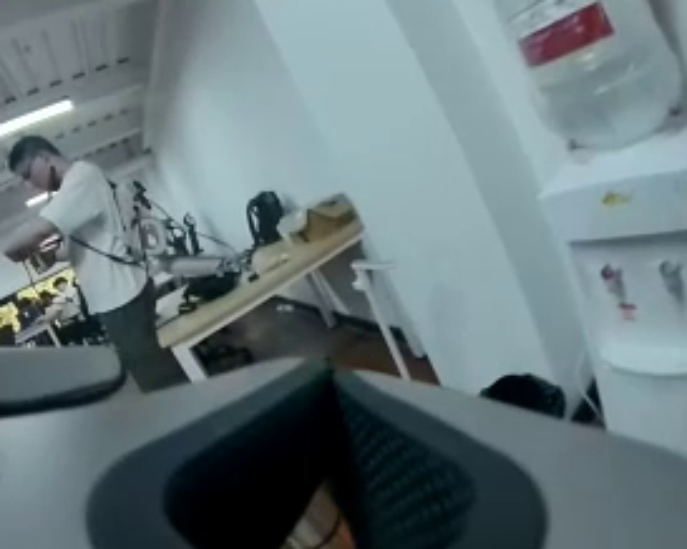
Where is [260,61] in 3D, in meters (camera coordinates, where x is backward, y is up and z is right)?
(-1.714, 1.081, -0.434)

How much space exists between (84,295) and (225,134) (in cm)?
164.9

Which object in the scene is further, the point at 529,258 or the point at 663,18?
the point at 529,258

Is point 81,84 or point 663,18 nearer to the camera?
point 663,18

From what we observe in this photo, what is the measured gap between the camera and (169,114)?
144.45 inches

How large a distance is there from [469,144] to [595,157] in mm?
289

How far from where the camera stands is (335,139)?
3.846 feet

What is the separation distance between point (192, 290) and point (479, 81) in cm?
135.5

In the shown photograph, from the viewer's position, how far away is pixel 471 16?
31.95 inches

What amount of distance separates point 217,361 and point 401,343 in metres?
1.584

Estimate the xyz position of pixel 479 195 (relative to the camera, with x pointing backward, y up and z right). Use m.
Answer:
(-0.860, 0.175, 0.323)

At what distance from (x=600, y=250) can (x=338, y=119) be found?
804 millimetres

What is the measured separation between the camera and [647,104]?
50.9cm

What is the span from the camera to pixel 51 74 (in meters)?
2.849

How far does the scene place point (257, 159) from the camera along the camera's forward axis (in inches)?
94.30

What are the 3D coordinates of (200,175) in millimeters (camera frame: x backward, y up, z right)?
(-3838, 1022, -1560)

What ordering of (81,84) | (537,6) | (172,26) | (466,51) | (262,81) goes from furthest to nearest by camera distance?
(81,84) → (172,26) → (262,81) → (466,51) → (537,6)

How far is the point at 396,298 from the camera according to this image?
6.261 ft

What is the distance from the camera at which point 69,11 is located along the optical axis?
1.727 metres

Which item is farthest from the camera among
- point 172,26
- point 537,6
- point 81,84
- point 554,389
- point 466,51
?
point 81,84

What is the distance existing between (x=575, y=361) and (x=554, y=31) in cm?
91.2

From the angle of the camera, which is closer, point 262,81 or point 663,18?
point 663,18

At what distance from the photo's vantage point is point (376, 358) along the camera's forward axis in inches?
83.68
